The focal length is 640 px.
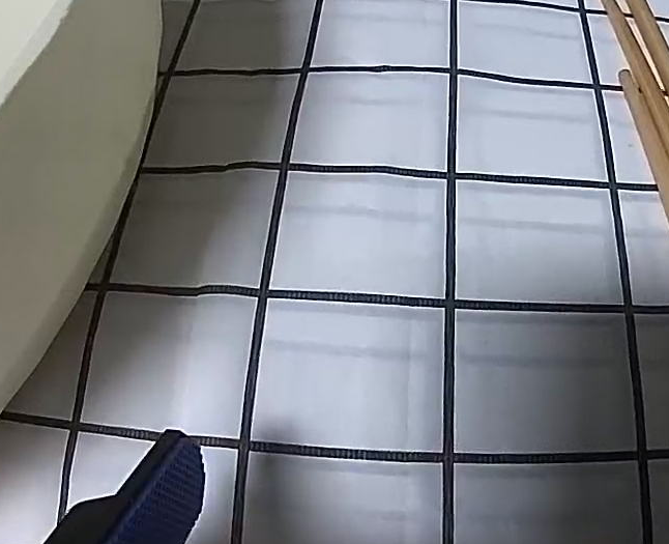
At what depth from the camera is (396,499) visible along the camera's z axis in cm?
13.7

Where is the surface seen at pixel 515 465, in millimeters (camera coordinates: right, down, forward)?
(41, 45, 138)

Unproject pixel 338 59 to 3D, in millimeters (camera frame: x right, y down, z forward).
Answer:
(0, -68, 199)

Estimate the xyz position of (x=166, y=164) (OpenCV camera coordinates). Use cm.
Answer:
(-5.2, -3.2, 18.7)

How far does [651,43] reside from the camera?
191 millimetres

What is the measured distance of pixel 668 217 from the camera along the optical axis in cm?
16.2

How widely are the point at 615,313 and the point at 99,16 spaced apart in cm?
14.1

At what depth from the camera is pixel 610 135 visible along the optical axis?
7.00 inches

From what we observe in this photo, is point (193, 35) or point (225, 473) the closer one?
point (225, 473)

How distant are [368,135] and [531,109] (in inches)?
2.01

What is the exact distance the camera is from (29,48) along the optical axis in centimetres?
9.8

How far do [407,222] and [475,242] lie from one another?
1.9cm

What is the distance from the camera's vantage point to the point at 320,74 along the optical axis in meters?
0.197

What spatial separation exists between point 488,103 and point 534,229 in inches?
1.80

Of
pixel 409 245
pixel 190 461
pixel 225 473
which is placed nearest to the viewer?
pixel 190 461

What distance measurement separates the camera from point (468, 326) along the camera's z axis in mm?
155

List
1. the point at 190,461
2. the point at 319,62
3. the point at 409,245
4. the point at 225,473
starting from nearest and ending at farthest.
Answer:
the point at 190,461, the point at 225,473, the point at 409,245, the point at 319,62

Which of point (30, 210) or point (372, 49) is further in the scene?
point (372, 49)

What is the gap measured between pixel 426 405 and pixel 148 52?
117 millimetres

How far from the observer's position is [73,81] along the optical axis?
0.374ft

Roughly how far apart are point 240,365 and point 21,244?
6.2 centimetres

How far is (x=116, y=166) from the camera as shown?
0.497ft

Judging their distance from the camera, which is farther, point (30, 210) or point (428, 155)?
point (428, 155)
